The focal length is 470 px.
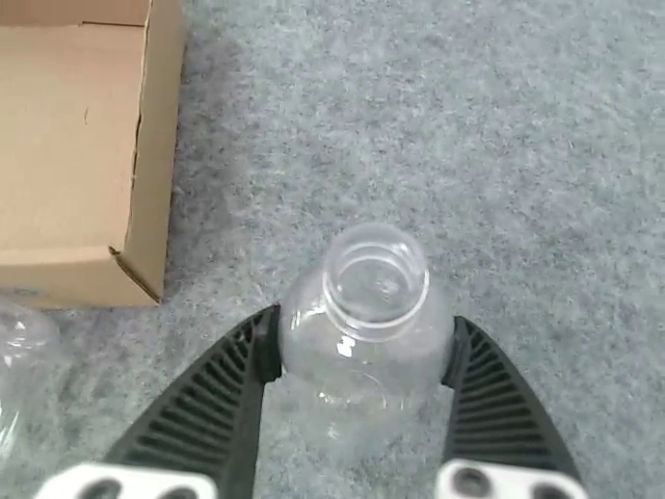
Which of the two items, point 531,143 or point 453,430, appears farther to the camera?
point 531,143

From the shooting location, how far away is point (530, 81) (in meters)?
0.23

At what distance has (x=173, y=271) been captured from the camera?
0.608ft

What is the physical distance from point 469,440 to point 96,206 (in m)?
0.18

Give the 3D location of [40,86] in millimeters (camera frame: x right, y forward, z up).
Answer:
(-142, 220, 77)

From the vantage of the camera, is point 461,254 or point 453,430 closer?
point 453,430

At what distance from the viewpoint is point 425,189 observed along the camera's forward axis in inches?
8.21

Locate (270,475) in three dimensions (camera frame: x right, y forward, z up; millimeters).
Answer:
(-25, 165, -79)

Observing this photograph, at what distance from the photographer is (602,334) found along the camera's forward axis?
193 millimetres

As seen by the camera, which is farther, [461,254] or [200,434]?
[461,254]

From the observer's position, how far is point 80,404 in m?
0.17

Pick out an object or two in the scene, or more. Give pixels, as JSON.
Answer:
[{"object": "cardboard box", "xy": [157, 134]}]

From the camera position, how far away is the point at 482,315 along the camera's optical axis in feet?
0.62

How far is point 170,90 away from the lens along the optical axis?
208 mm

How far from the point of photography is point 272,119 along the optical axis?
21.5cm

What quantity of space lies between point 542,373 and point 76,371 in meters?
0.17

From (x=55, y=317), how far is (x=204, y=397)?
0.375ft

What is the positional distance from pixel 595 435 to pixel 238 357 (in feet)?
0.47
